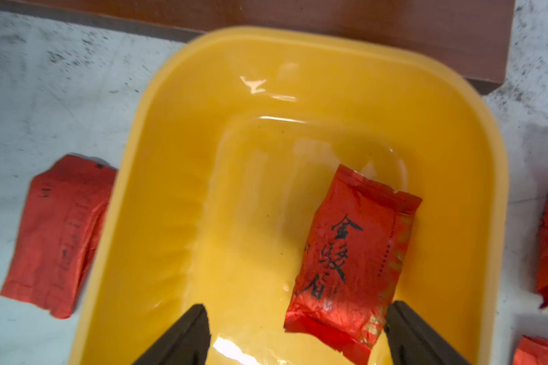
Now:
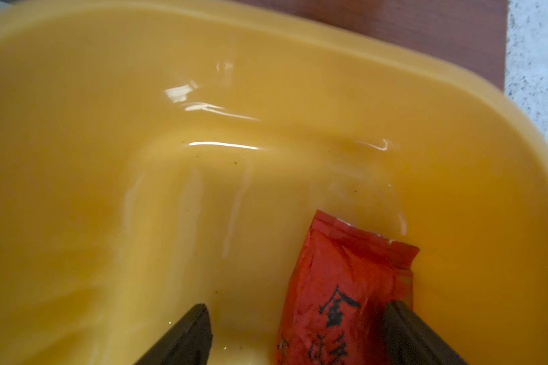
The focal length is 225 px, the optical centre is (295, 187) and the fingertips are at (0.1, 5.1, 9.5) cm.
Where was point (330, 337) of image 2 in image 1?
[337, 245]
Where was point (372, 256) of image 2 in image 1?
[379, 200]
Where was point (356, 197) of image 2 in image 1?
[371, 157]
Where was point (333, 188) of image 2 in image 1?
[354, 150]
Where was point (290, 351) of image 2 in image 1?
[310, 249]
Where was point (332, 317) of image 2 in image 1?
[340, 233]
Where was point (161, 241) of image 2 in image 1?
[235, 179]
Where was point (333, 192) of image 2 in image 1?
[354, 152]
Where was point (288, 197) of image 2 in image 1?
[320, 155]
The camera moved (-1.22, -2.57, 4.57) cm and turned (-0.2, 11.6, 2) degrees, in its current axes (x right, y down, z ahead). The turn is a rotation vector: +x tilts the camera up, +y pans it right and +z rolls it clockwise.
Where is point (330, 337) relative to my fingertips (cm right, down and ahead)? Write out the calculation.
Same point in image 1: (337, 245)
Lens distortion: small
Without the rotation = (337, 245) rotated by (0.2, -11.6, -2) degrees = (293, 242)
Disparity in y = 242 - 337 = -95 px
Pixels from centre = 242 - 187 = 55 px
Depth = (focal length × move down - pixels from centre × move ahead) / disparity = (225 × (-2.57) - 55 × 4.57) / (-95) = (-578.25 - 251.35) / (-95) = -829.6 / (-95) = 8.7 cm
Right of the camera ≈ 1.4 cm
Down from the camera ≈ 5.5 cm
Offset = (right, down, depth) - fingertips = (1.4, 5.5, 8.7) - (0.1, 5.1, 9.5) = (1.3, 0.4, -0.8) cm
Is that point where the fingertips would close? yes
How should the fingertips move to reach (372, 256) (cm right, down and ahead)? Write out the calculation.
Same point in image 1: (379, 200)
Lens distortion: small
Without the rotation = (379, 200) rotated by (0.2, -11.6, -2) degrees = (330, 197)
Disparity in y = 197 - 256 = -59 px
Pixels from centre = 197 - 187 = 10 px
Depth = (focal length × move down - pixels from centre × move ahead) / disparity = (225 × (-2.57) - 10 × 4.57) / (-59) = (-578.25 - 45.7) / (-59) = -623.95 / (-59) = 10.6 cm
Right of the camera ≈ 3.6 cm
Down from the camera ≈ 3.1 cm
Offset = (right, down, depth) - fingertips = (3.6, 3.1, 10.6) - (0.1, 5.1, 9.5) = (3.5, -2.0, 1.1) cm
Is that point where the fingertips would close? no
